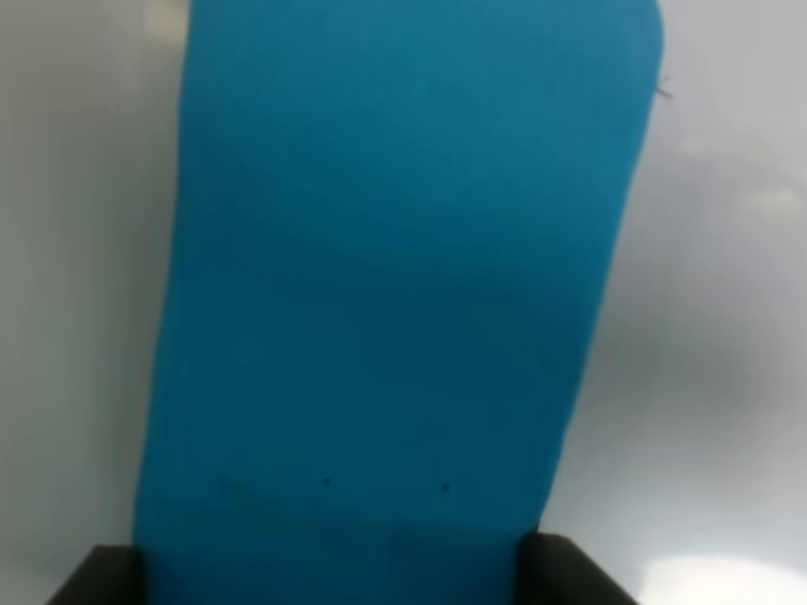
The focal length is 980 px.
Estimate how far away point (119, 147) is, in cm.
11.4
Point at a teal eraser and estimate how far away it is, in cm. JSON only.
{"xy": [397, 290], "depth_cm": 11.0}
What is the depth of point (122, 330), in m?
0.120
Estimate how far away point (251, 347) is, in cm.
11.1
